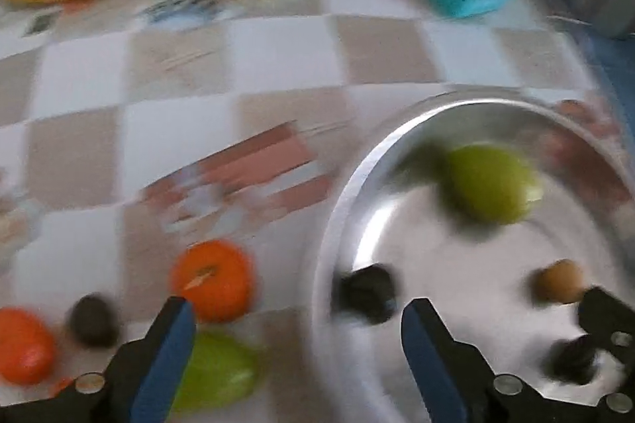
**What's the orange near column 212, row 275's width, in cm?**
About 3.6 centimetres.

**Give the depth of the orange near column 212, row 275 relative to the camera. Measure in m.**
About 0.166 metres.

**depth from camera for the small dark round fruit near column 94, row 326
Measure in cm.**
About 16.5 centimetres.

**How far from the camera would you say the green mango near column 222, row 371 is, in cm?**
About 15.2 centimetres.

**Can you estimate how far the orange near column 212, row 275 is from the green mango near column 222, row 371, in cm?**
About 4.1 centimetres.

